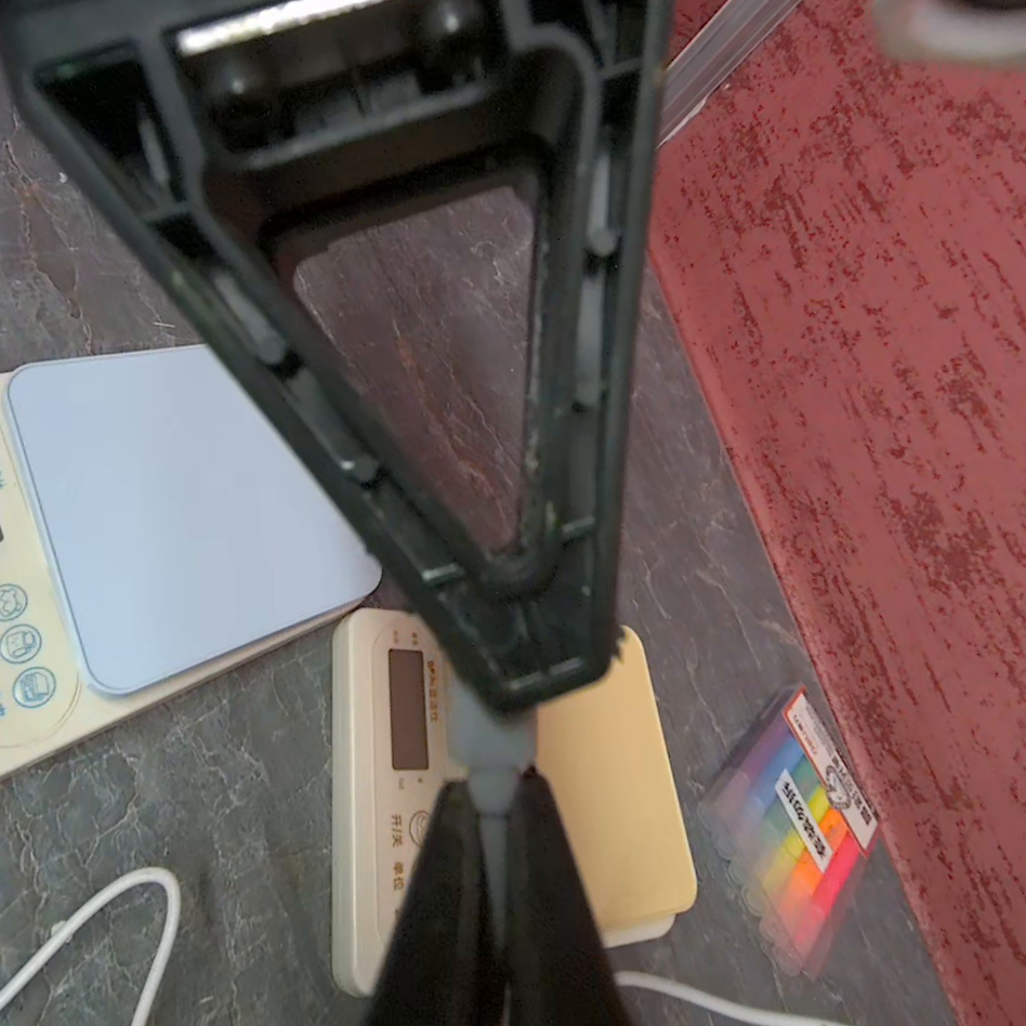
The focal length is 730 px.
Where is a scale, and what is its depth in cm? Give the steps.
Location: (101, 533)
Opposite edges: (9, 374), (165, 698)
Apparent size = sqrt((165 - 9)^2 + (698 - 374)^2) = 360 px
Physical size: about 12.9 cm
Distance = focal length * physical size / apparent size = 730 * 12.9 / 360 = 26.2 cm
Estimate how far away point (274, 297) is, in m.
0.073
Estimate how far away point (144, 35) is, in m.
0.063
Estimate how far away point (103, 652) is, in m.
0.254
